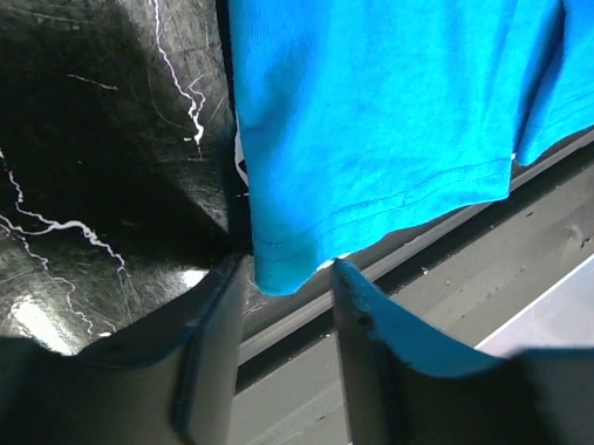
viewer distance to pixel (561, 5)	17.4 centimeters
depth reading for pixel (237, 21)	10.3 centimeters
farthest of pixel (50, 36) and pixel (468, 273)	pixel (468, 273)
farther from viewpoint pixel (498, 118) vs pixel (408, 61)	pixel (498, 118)
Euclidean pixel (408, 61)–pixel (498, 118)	6.3 centimeters
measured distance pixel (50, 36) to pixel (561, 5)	18.1 centimeters
